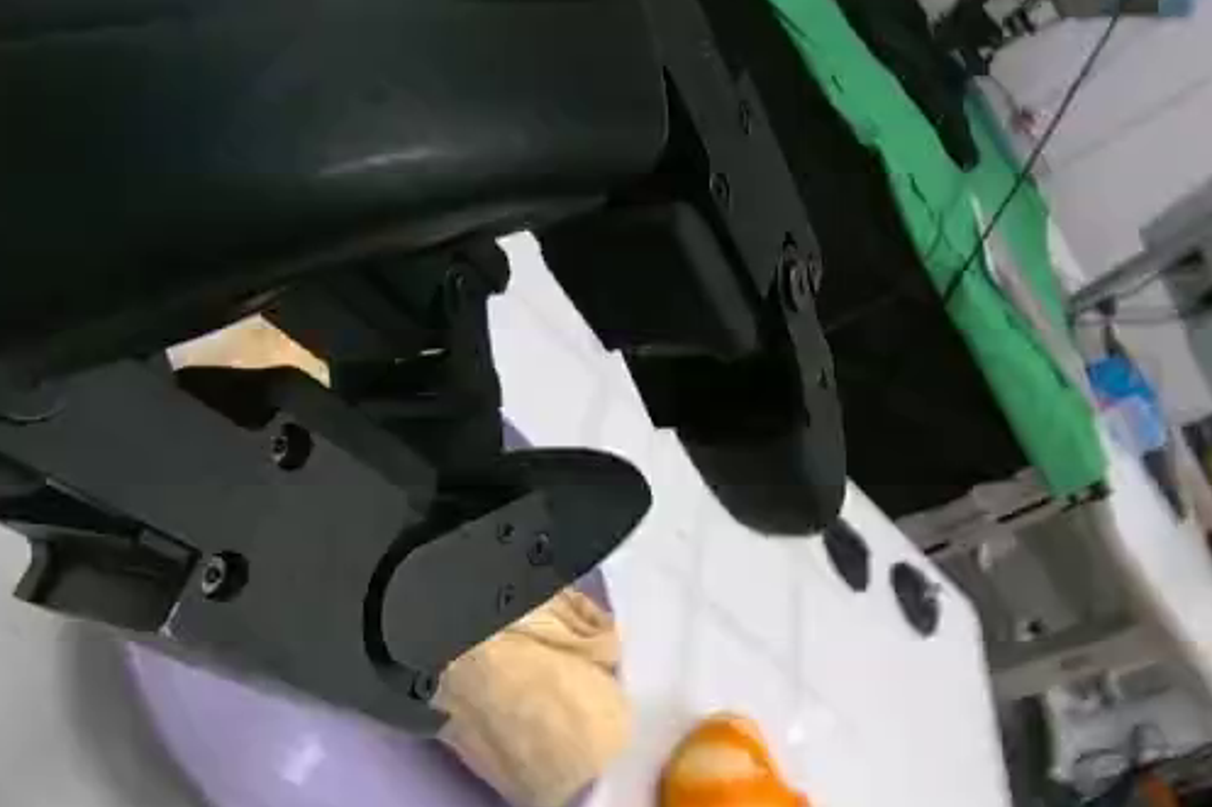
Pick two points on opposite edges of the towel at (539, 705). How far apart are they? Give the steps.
Real size ≈ 6.5 cm
Edge pixels: (470, 769), (618, 634)
Size in the image = sqrt((618 - 470)^2 + (769 - 634)^2) = 200 px
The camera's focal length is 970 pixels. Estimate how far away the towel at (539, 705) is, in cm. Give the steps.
Depth = focal length * real size / size in the image = 970 * 6.5 / 200 = 31.5 cm
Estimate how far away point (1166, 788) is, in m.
2.148
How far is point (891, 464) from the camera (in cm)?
109.6
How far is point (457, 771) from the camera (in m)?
0.325
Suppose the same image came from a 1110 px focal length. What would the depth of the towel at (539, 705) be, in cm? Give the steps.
Depth = focal length * real size / size in the image = 1110 * 6.5 / 200 = 36.1 cm
